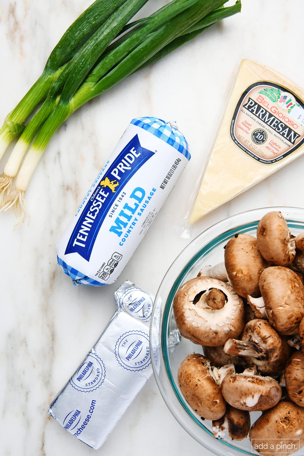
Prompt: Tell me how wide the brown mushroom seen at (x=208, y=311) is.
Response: approx. 5.8 centimeters

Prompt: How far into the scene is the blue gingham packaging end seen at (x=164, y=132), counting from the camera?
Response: approx. 50.0 centimeters

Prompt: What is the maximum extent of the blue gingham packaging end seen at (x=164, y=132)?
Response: approx. 6.3 centimeters

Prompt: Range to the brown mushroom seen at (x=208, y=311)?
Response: approx. 41.0 centimeters

